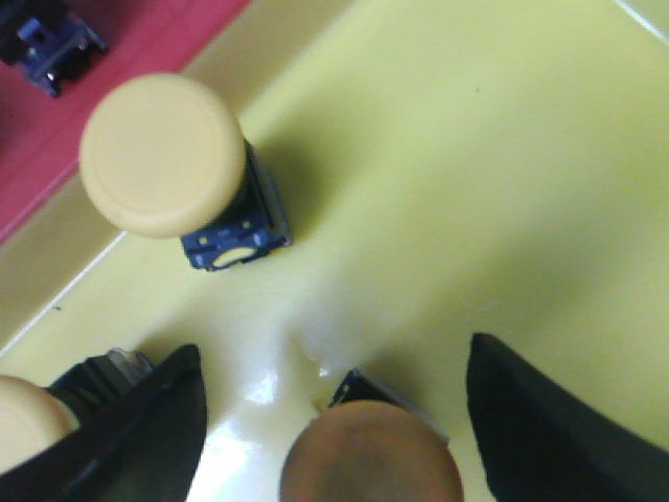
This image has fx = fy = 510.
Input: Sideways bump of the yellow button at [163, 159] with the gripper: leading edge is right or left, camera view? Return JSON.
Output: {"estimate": "left"}
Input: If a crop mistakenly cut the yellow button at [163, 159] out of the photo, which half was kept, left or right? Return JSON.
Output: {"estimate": "right"}
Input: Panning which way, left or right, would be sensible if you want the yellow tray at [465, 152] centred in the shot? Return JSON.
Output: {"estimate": "right"}
